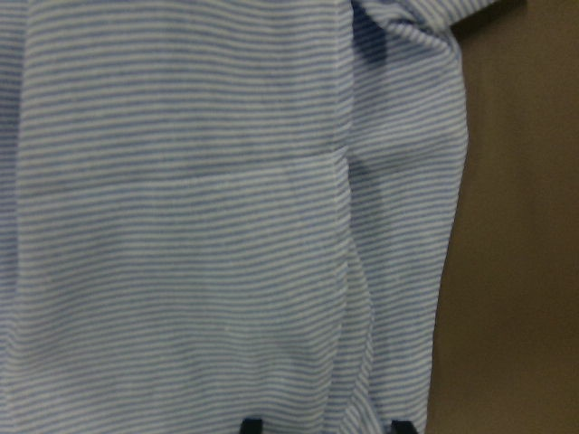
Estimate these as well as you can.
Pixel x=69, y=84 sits 0.11 meters from the camera.
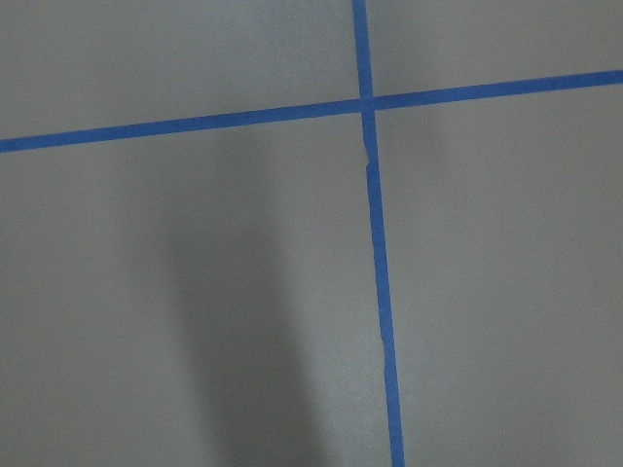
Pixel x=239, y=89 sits 0.34 meters from the camera.
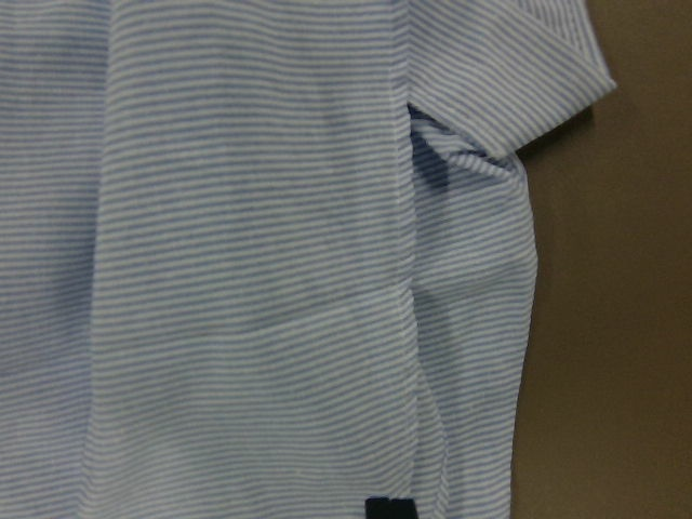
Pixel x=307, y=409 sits 0.15 meters from the camera.
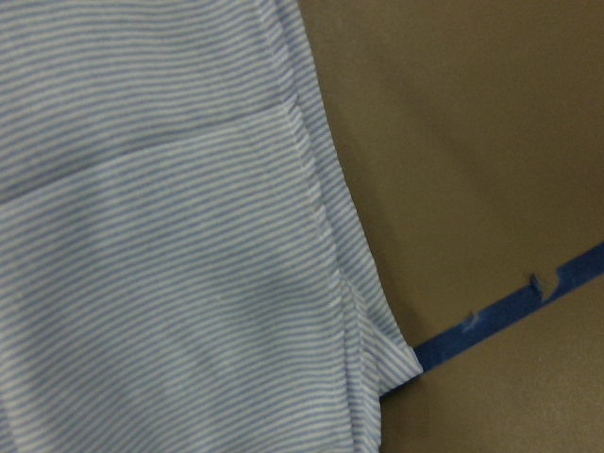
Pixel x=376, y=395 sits 0.15 meters from the camera.
